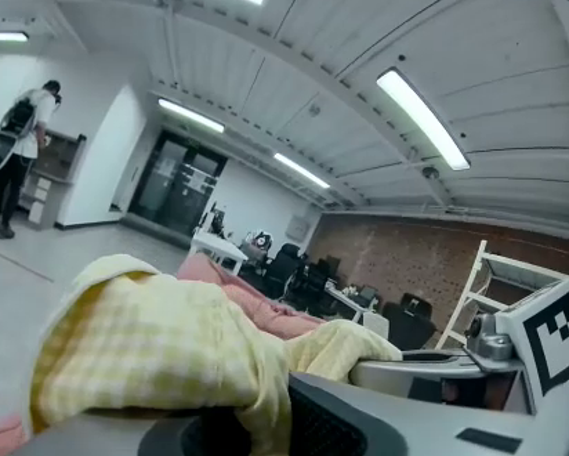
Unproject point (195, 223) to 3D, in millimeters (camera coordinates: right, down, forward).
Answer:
(-1910, -149, 4302)

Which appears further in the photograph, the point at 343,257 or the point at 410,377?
the point at 343,257

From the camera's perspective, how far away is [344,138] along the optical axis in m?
3.11

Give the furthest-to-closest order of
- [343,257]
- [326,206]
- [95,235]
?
[326,206]
[343,257]
[95,235]

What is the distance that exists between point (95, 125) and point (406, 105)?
3656 millimetres

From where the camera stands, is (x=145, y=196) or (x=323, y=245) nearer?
(x=145, y=196)

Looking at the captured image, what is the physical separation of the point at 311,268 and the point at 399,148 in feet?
7.16

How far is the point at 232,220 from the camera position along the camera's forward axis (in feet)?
14.43

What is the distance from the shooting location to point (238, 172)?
14.670 feet

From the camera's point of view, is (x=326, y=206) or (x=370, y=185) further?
(x=326, y=206)

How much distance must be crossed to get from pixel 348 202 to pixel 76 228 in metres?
5.36

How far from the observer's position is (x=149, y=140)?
13.481 feet

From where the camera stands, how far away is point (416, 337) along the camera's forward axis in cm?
150.5

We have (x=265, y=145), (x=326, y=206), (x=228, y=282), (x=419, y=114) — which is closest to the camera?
(x=228, y=282)

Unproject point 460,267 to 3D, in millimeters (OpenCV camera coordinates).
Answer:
(2387, 421, 2361)

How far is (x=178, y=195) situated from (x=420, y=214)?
4.63 metres

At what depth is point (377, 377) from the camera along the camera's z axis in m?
0.12

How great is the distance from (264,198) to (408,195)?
2861 mm

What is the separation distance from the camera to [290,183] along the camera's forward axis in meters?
4.66

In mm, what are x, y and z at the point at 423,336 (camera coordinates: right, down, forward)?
(1229, 878, 1478)

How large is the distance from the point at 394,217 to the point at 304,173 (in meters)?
1.91

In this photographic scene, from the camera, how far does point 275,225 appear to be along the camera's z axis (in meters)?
4.67

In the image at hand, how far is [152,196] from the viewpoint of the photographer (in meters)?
4.04
